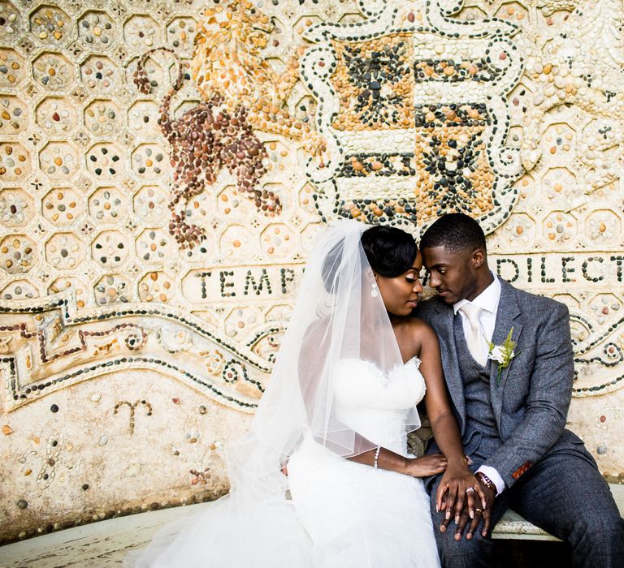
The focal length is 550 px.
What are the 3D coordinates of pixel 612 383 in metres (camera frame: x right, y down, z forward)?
(1.82, 0.60, 3.32)

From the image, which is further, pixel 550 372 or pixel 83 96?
pixel 83 96

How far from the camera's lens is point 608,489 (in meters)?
2.58

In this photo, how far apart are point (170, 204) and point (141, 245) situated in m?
0.32

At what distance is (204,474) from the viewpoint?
3.44 metres

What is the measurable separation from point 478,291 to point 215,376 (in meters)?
1.67

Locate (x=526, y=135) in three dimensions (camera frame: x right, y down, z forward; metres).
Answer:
(1.29, -0.90, 3.29)

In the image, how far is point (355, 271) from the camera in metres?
2.77

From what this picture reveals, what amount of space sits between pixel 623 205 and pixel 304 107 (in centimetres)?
203

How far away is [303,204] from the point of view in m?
3.42

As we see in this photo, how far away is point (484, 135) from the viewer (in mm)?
3293

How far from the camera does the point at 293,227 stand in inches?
135

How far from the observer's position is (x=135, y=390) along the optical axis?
3.39 m

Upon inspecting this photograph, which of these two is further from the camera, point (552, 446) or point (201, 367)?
point (201, 367)

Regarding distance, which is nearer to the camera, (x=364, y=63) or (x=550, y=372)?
(x=550, y=372)

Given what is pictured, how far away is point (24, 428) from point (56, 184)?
4.88 feet

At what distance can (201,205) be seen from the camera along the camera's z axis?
3420 mm

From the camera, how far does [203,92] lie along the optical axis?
3.34 meters

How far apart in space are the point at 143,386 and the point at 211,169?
1408mm

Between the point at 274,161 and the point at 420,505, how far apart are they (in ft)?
6.97

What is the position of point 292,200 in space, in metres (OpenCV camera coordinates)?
(-0.12, -0.52, 3.42)
